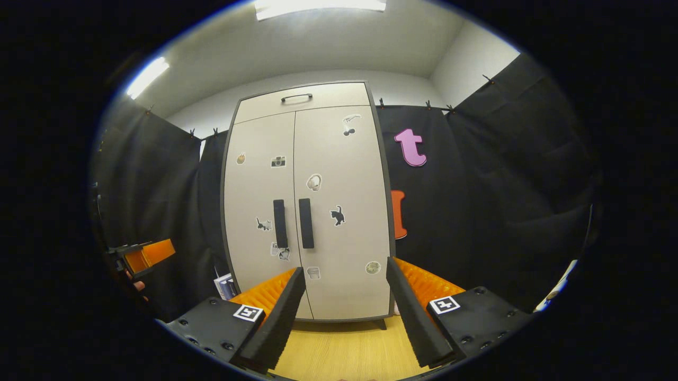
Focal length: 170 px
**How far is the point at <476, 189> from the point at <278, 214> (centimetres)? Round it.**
Roughly 85 cm.

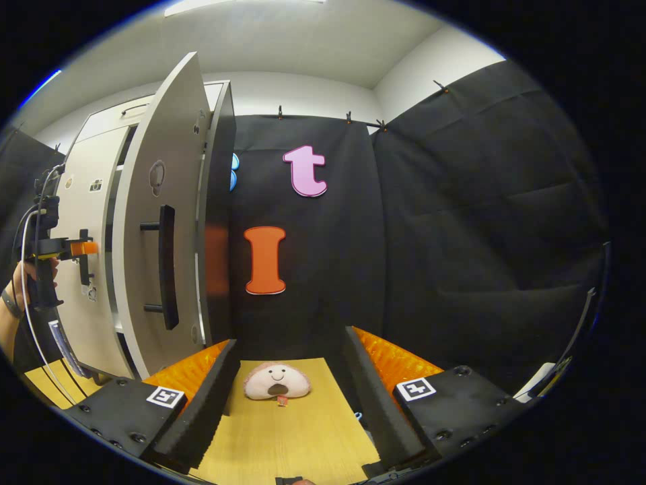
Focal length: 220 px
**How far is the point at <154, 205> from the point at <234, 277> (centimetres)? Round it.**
Roughly 51 cm.

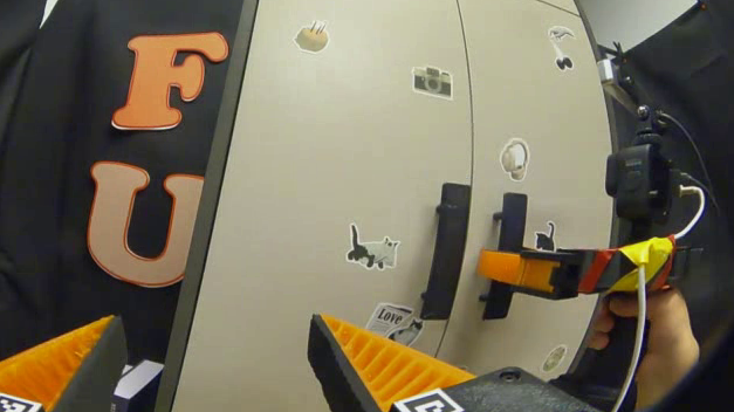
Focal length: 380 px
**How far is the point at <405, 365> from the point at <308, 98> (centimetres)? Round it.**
Roughly 32 cm.

